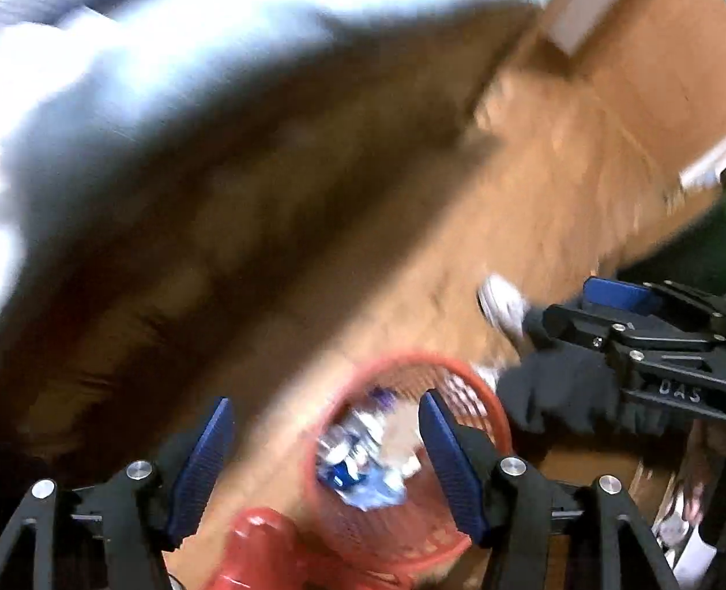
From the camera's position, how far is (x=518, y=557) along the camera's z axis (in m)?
0.05

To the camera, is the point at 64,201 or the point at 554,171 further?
the point at 554,171

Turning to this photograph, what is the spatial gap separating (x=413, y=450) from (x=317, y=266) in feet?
1.24

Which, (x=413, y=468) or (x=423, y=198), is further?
(x=423, y=198)

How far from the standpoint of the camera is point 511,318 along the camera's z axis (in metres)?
0.71

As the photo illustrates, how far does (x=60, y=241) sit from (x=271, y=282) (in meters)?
0.54

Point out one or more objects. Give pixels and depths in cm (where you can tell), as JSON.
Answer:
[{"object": "floor", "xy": [585, 146], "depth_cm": 115.8}, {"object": "red mesh basket", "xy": [476, 384]}, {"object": "red plastic stool", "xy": [267, 585], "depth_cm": 33.2}]

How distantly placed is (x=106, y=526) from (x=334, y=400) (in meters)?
0.34

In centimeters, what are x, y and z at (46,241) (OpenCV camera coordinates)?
(-11.5, -2.2, 9.1)

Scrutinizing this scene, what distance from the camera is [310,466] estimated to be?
35.0 centimetres

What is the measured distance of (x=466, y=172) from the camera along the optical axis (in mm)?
881

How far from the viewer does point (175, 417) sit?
20.16 inches

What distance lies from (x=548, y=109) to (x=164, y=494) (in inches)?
62.92

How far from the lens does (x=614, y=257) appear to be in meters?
0.97

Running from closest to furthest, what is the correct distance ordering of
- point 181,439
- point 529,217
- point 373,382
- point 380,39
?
point 181,439 < point 380,39 < point 373,382 < point 529,217

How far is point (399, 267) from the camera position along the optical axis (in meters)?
0.73

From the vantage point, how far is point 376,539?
1.318 feet

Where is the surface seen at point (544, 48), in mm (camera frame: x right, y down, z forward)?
(969, -1264, 1313)
